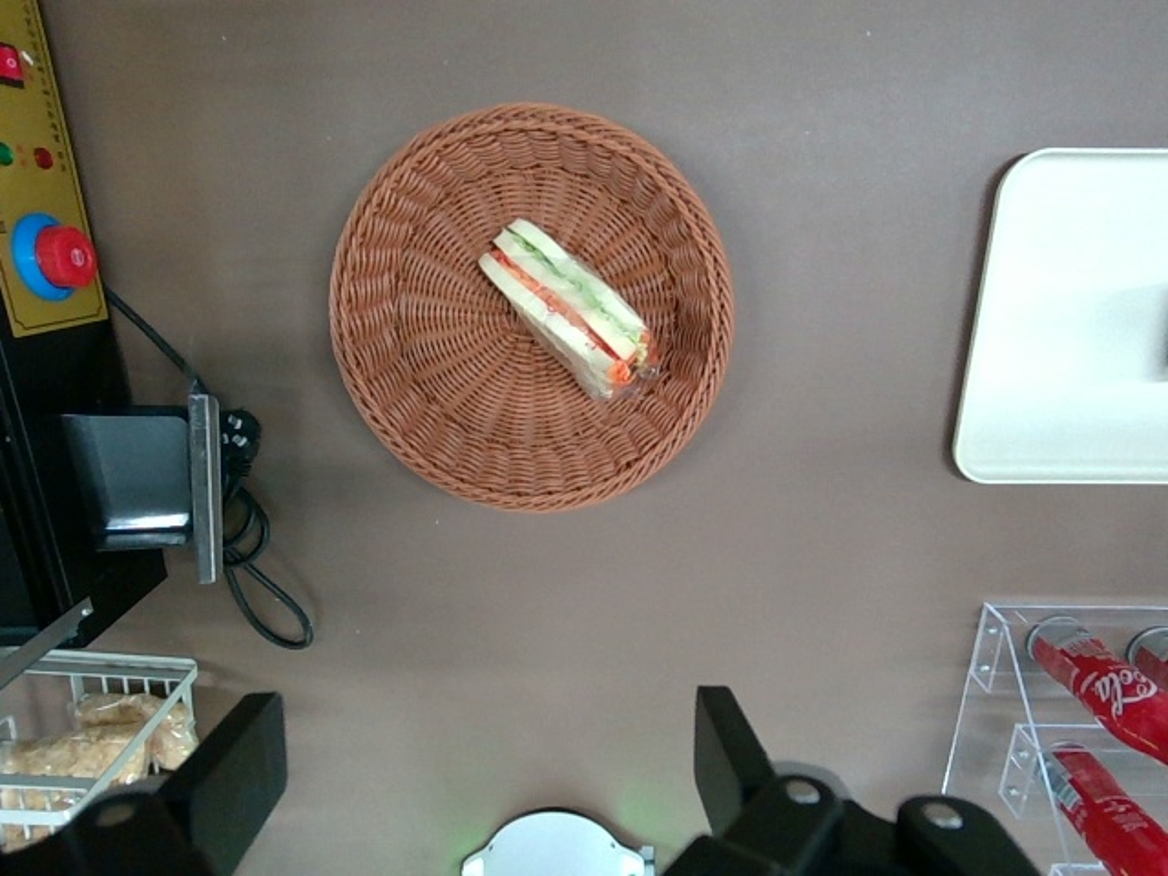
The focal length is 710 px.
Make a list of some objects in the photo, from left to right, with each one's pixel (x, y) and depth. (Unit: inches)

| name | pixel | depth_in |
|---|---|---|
| white wire basket | [46, 698] | 26.6 |
| yellow black control box | [50, 281] | 18.9 |
| packaged bread | [86, 752] | 23.8 |
| packaged bread | [172, 741] | 25.1 |
| brown wicker basket | [431, 358] | 22.0 |
| wrapped sandwich | [610, 351] | 17.5 |
| clear acrylic rack | [1011, 710] | 26.7 |
| white tray | [1066, 380] | 22.8 |
| red soda can | [1115, 692] | 22.0 |
| red soda can | [1123, 836] | 20.4 |

